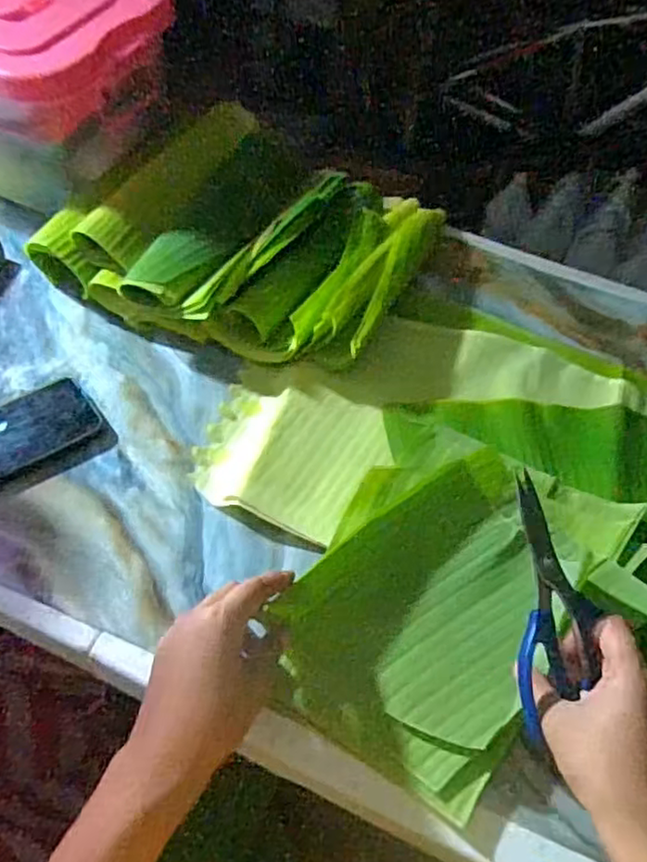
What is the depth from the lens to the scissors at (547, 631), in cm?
42.1
